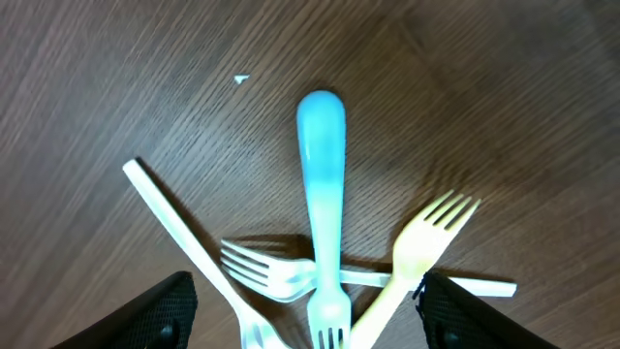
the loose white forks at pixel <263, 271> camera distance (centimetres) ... 17
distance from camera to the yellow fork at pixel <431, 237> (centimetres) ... 16
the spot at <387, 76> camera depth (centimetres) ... 14
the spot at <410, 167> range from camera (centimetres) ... 15
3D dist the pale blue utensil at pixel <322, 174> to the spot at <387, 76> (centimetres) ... 5
